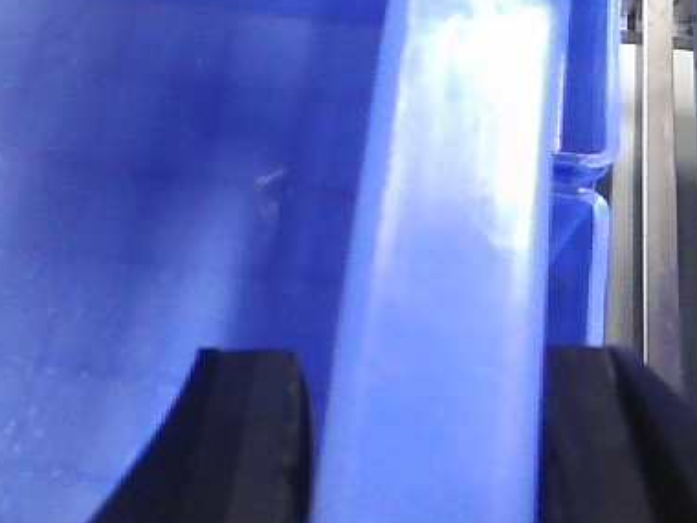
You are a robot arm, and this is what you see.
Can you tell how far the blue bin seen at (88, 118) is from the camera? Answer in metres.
0.296
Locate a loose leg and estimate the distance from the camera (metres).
No loose leg visible
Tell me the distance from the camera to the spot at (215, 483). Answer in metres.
0.090
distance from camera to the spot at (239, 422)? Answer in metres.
0.098
